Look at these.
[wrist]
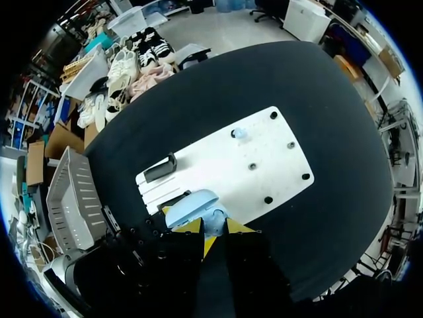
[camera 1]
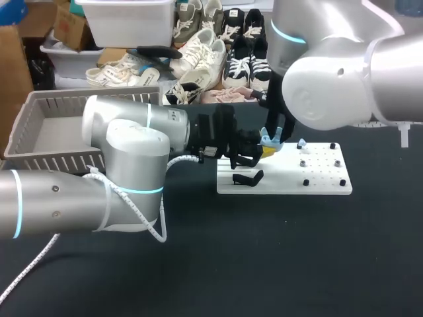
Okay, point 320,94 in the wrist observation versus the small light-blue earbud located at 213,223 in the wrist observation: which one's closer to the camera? The small light-blue earbud located at 213,223 in the wrist observation.
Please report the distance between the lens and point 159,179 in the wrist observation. 0.233 m.
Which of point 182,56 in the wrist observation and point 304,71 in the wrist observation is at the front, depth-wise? Point 304,71 in the wrist observation.
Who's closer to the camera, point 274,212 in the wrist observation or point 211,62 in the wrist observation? Point 274,212 in the wrist observation.
